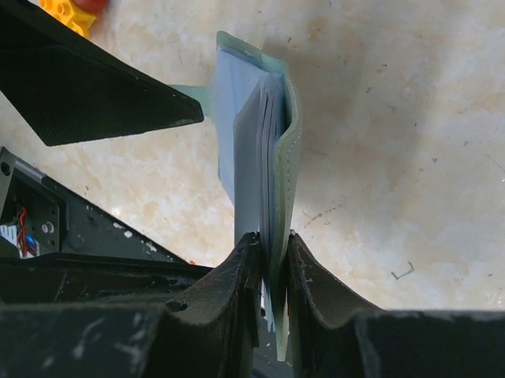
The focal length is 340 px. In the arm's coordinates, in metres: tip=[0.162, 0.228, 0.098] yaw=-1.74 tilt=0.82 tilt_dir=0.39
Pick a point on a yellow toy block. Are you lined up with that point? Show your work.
Yellow toy block: pixel (80, 23)
Where the gripper would land, going straight down: (339, 200)
Error right in the picture ≈ -0.212 m
Error up in the picture ≈ 0.127 m
Picture right, in the arm's axes = (cos(yaw), sin(yaw)) = (cos(-1.74), sin(-1.74)) = (-0.168, -0.986)
Picture up, in the arm's axes = (-sin(yaw), cos(yaw)) = (0.986, -0.168)
Move = error right × picture right + error up × picture up = -0.212 × (-0.168, -0.986) + 0.127 × (0.986, -0.168) = (0.161, 0.188) m
New position = tip + move = (0.162, 0.228) + (0.161, 0.188) = (0.323, 0.416) m
Distance to move = √(0.161² + 0.188²) = 0.248 m
Lined up (within 0.02 m)? 0.248 ≥ 0.02, so no
